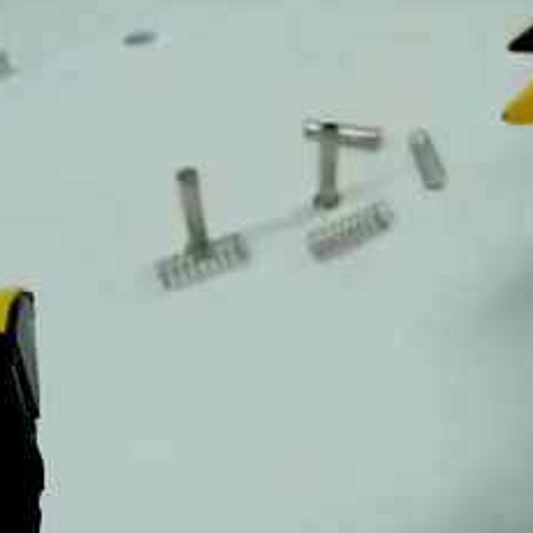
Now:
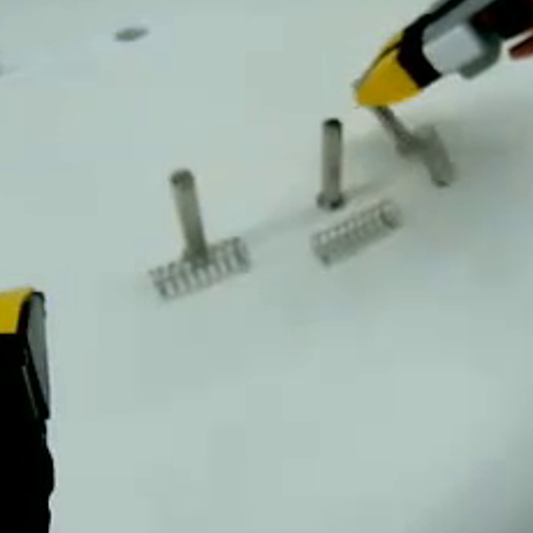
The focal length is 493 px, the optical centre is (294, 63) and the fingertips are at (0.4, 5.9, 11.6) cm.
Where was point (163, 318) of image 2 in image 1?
[166, 309]
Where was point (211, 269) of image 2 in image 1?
[212, 262]
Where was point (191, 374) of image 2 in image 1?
[191, 360]
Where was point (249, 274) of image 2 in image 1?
[248, 268]
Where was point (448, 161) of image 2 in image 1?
[439, 164]
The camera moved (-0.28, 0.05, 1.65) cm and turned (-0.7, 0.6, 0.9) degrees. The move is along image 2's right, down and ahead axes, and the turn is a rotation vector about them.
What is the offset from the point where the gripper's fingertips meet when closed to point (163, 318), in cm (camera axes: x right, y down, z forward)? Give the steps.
In image 1: (166, 309)
Lens distortion: too large to triangulate
Estimated depth ≈ 21.3 cm
Right of the camera ≈ -6.4 cm
Down from the camera ≈ 12.6 cm
Offset = (right, down, depth) - fingertips = (-6.4, 12.6, 21.3) - (0.4, 5.9, 11.6) = (-6.8, 6.7, 9.7) cm
Between the fingers? no
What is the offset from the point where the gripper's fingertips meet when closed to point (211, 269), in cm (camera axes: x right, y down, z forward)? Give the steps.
In image 1: (212, 262)
Lens distortion: large, but it mostly cancels out here
Without the rotation = (212, 262) rotated by (0.7, -0.6, -0.9) degrees = (210, 257)
Shift in y = 257 - 269 = -12 px
Pixels from centre = 257 - 63 = 194 px
Depth = (focal length × move down - pixels from centre × move ahead) / shift = (493 × 0.05 - 194 × 1.65) / (-12) = (24.65 - 320.1) / (-12) = -295.45 / (-12) = 24.6 cm
Right of the camera ≈ -4.4 cm
Down from the camera ≈ 11.1 cm
Offset = (right, down, depth) - fingertips = (-4.4, 11.1, 24.6) - (0.4, 5.9, 11.6) = (-4.8, 5.2, 13.0) cm
Between the fingers? no
